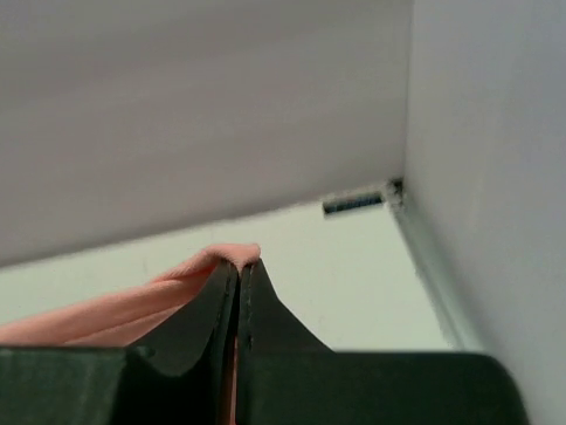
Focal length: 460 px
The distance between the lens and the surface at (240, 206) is 86.2 cm.
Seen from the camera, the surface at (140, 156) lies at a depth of 75.0 cm.
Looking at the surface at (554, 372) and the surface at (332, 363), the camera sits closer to the surface at (332, 363).
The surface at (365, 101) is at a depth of 75.1 cm.
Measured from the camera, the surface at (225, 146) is 76.6 cm away.
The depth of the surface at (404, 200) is 84.8 cm.
